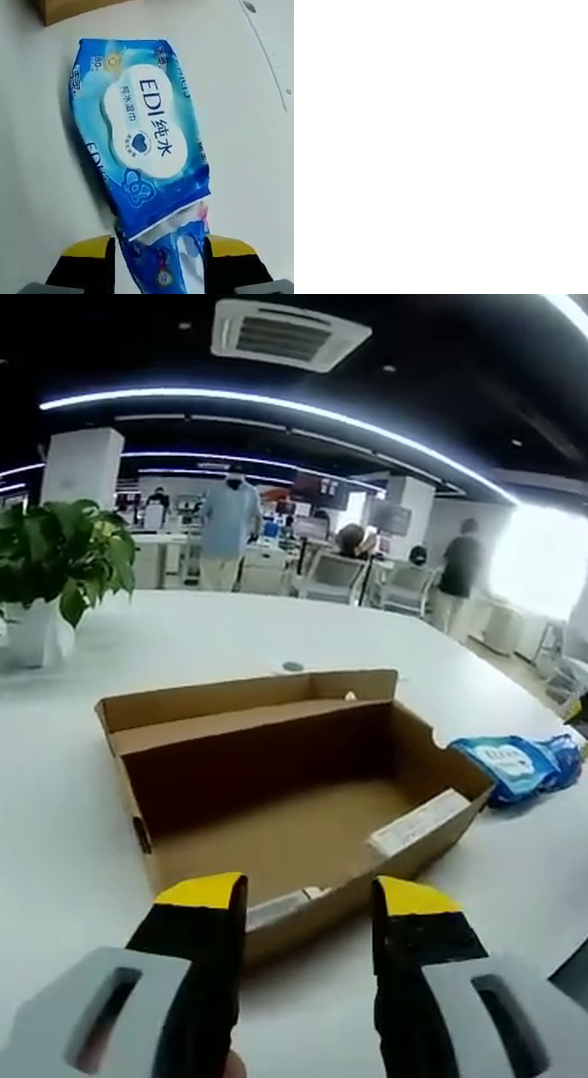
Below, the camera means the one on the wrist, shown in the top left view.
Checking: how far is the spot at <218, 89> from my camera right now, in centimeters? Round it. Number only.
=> 27
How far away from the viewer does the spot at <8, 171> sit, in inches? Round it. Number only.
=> 7
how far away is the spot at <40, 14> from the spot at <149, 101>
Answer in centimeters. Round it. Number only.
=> 19
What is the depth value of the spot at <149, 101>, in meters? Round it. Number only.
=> 0.19
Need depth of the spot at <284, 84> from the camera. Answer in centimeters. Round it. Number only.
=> 34
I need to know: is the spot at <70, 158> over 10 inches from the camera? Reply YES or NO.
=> NO
